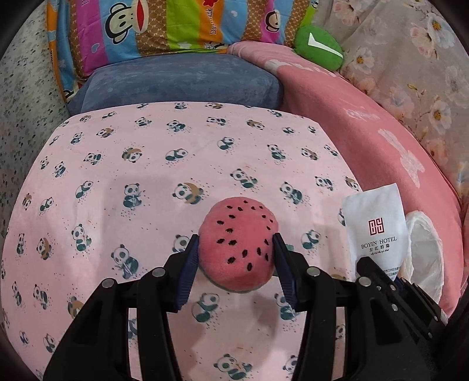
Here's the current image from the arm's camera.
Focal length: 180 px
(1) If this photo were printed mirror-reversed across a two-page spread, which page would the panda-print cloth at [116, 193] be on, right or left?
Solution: right
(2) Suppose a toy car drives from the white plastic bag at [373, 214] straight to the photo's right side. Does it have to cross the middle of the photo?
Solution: no
